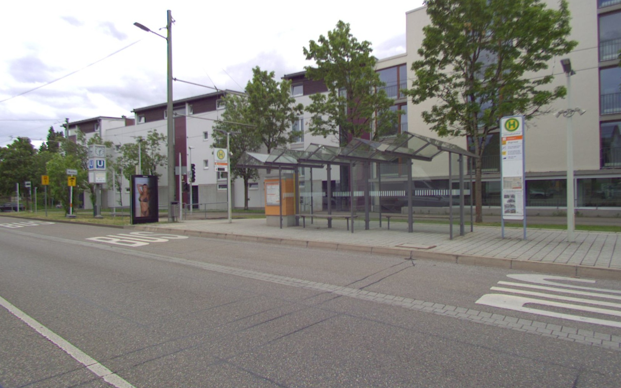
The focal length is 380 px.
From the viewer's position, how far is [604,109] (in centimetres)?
2234

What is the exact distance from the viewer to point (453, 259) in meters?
8.08

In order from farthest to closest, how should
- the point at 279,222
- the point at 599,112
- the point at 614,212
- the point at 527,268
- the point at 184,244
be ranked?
the point at 599,112, the point at 614,212, the point at 279,222, the point at 184,244, the point at 527,268

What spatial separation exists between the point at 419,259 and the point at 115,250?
8.68 meters

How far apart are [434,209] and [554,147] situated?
23.4 feet

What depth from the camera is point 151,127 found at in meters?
40.7

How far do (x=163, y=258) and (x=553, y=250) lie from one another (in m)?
8.94

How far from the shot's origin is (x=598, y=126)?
2043 centimetres

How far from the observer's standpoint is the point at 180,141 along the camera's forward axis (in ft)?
127

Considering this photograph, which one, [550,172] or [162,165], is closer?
[550,172]

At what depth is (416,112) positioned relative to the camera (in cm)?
2637

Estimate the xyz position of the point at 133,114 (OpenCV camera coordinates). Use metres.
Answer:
(-19.87, -8.69, 41.90)

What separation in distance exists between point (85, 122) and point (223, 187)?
23.8 meters

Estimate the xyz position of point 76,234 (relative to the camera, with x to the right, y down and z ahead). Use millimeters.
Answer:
(-10071, 1710, 15935)

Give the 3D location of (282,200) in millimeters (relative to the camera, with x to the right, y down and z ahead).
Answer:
(-1051, 240, 14231)

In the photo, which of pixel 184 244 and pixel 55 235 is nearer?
pixel 184 244

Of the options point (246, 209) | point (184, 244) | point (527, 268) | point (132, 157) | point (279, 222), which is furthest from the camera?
point (132, 157)

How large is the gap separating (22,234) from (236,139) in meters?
16.2

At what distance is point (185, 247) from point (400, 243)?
619 cm

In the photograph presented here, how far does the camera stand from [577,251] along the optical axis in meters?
8.13

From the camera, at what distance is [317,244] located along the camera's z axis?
33.9ft

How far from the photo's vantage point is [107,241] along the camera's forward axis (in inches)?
518

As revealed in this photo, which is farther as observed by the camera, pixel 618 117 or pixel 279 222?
pixel 618 117
